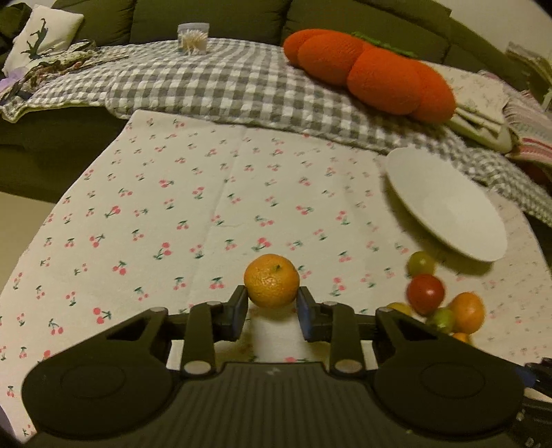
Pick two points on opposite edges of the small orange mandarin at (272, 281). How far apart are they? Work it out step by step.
Actual size ≈ 3.3 cm
Edge pixels: (262, 255), (282, 306)
Apparent size = √((282 - 262)² + (306 - 255)²) = 55 px
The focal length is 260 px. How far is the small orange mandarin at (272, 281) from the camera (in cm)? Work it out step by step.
Depth = focal length × actual size / apparent size = 260 × 3.3 / 55 = 15.6 cm
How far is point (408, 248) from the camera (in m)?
0.256
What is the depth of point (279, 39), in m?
0.697
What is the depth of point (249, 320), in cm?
18.2
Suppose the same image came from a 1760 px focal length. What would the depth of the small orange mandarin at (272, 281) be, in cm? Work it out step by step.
Depth = focal length × actual size / apparent size = 1760 × 3.3 / 55 = 105.6 cm
